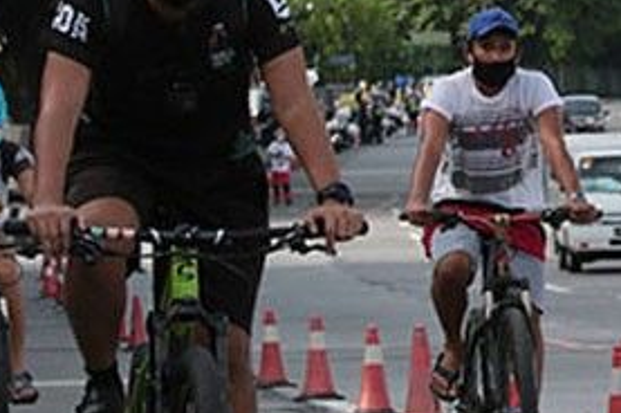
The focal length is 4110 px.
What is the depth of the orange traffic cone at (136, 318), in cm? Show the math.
Opposite edges: (138, 294), (132, 350)
Actual size ≈ 40.1 cm
Size in the image = √((138 - 132)² + (350 - 294)²) = 56 px
Distance = focal length · actual size / size in the image = 4110 · 40.1 / 56 = 2943.1 cm
